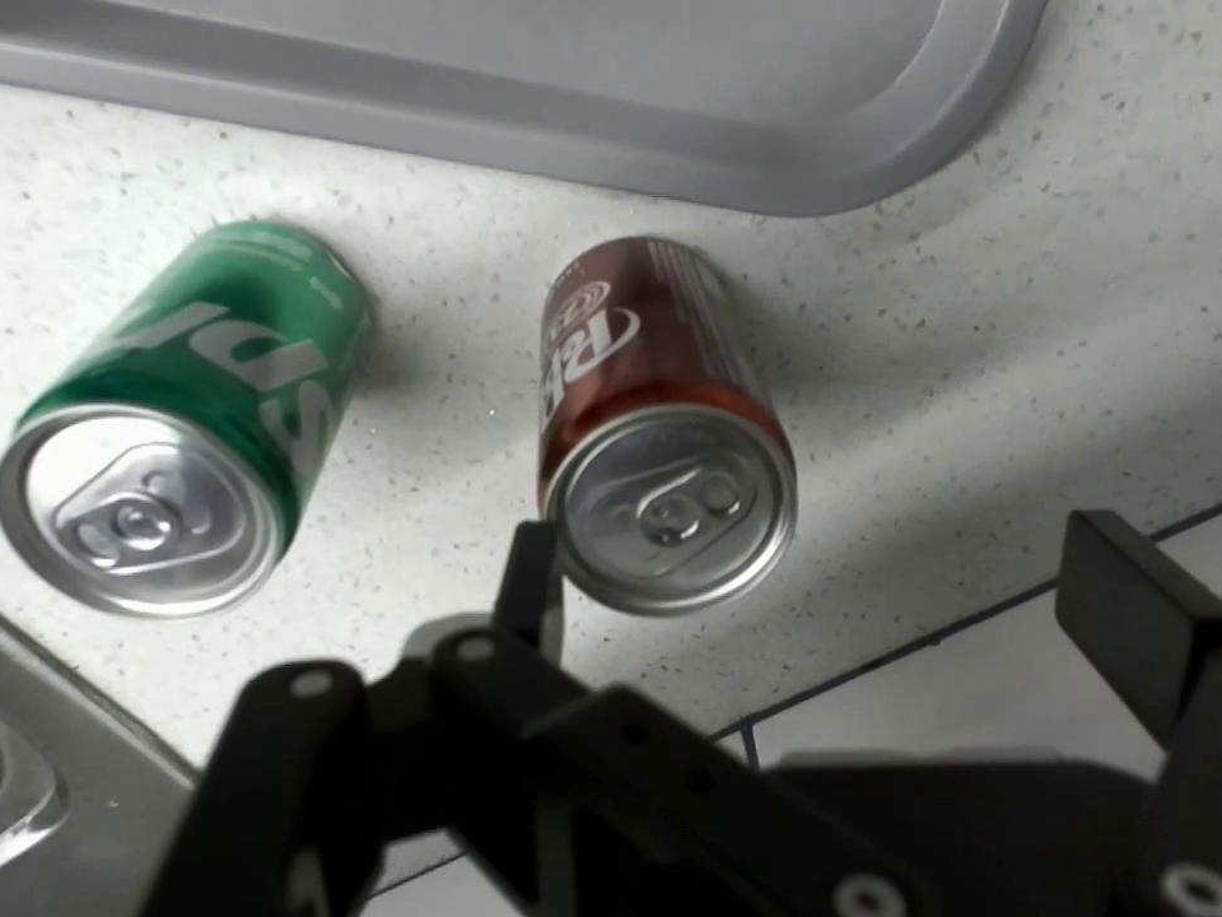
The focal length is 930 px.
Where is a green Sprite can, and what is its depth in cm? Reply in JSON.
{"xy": [196, 395], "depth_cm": 18.0}
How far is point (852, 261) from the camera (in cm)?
28.0
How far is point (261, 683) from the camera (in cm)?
10.6
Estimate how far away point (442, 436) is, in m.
0.30
